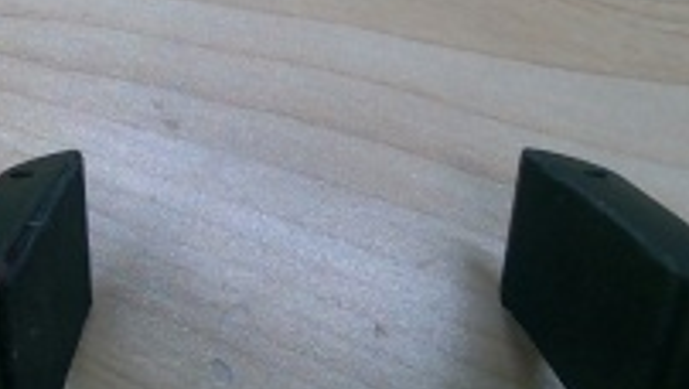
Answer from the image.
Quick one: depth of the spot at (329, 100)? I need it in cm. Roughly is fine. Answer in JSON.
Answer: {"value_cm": 12}
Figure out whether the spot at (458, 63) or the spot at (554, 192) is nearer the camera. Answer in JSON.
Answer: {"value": "spot at (554, 192)"}
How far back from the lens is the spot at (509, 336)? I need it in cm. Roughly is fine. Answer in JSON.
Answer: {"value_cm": 11}
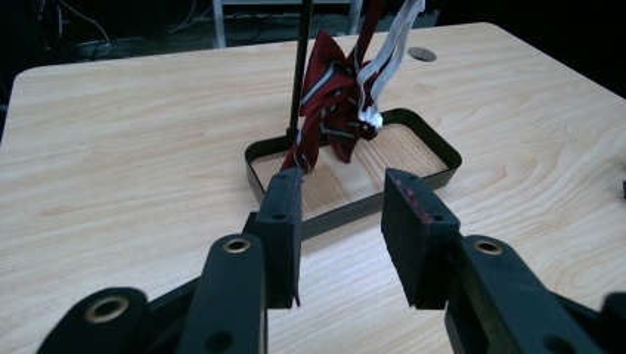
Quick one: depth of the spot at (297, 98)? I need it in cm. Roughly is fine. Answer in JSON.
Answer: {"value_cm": 28}
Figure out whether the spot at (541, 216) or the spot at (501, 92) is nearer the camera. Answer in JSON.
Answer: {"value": "spot at (541, 216)"}
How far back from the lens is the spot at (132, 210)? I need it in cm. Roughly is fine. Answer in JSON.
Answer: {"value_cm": 27}
